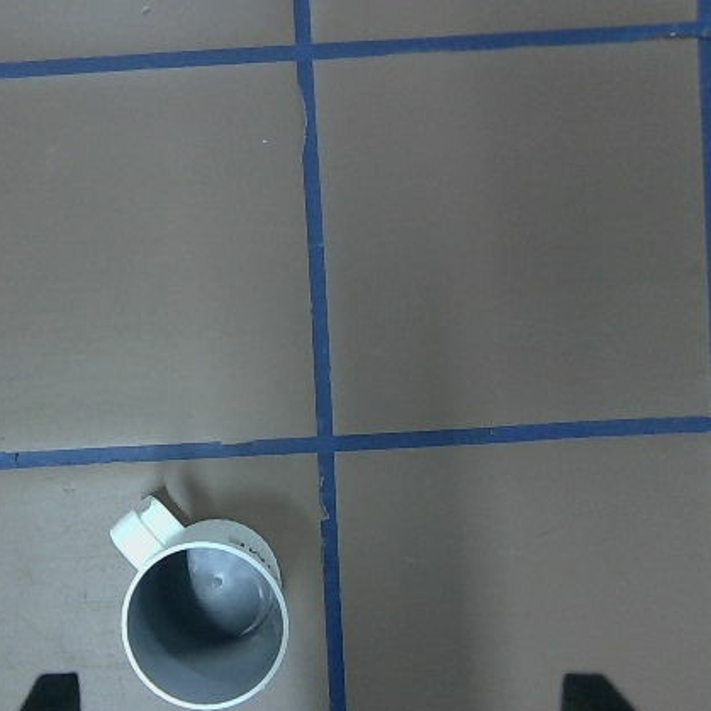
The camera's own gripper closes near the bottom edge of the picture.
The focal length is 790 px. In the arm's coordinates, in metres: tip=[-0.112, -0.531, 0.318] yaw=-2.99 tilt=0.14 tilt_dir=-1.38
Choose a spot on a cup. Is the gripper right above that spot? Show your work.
Cup: at (206, 623)
Where the gripper would land: (283, 520)
Offset right in the picture ~ -0.049 m
Offset up in the picture ~ -0.062 m
Picture right, in the arm's axes = (cos(yaw), sin(yaw)) = (cos(-2.99), sin(-2.99)) = (-0.989, -0.151)
Picture up, in the arm's axes = (-sin(yaw), cos(yaw)) = (0.151, -0.989)
Move = offset right * picture right + offset up * picture up = -0.049 * (-0.989, -0.151) + (-0.062) * (0.151, -0.989) = (0.039, 0.069) m
New position = tip + move = (-0.112, -0.531) + (0.039, 0.069) = (-0.073, -0.462) m
Distance to move = sqrt(0.039**2 + 0.069**2) = 0.079 m
Lined up (within 0.02 m)? 0.079 >= 0.02, so no
